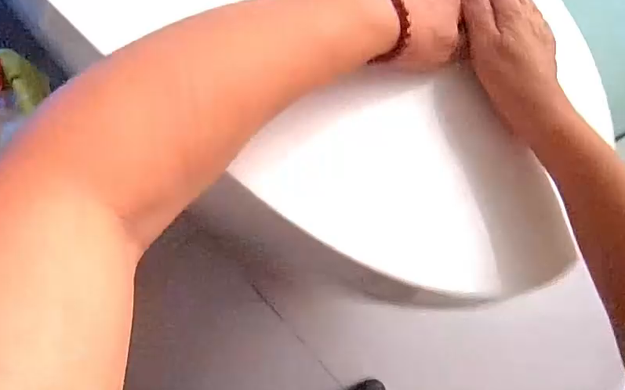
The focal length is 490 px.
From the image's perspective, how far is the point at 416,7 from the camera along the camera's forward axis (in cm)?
28.2

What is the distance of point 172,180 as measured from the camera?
182 mm

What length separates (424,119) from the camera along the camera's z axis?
31.4 centimetres

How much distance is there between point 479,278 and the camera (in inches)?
11.96

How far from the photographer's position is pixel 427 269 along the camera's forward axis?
0.292m

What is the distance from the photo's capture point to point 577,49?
372 millimetres

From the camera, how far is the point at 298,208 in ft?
0.912

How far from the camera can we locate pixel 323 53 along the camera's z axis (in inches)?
9.25
